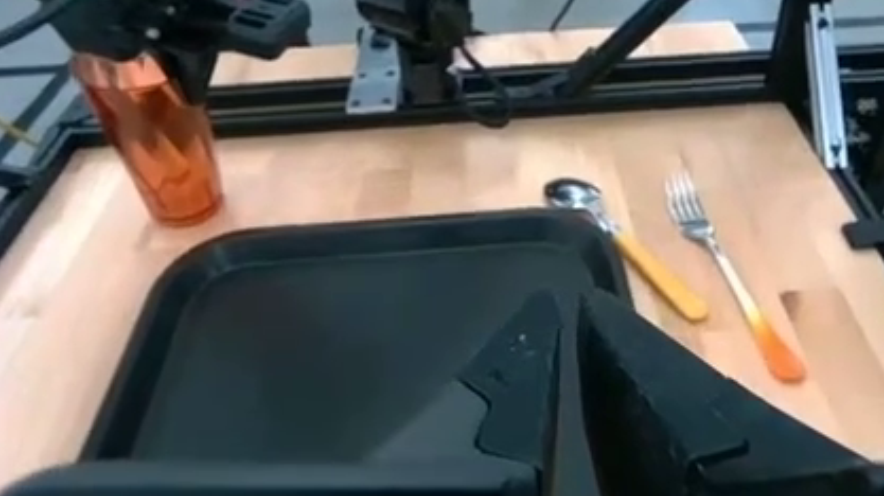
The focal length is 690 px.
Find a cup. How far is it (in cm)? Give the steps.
Location: (164, 138)
Opposite edges: (117, 150), (202, 106)
Size in pixels = √((202 − 117)² + (150 − 106)²) = 96 px
Real size ≈ 7.1 cm
Depth = focal length × real size ÷ size in pixels = 690 × 7.1 ÷ 96 = 51.0 cm
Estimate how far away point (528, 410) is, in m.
0.07
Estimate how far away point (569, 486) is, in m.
0.40
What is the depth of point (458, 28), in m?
0.64
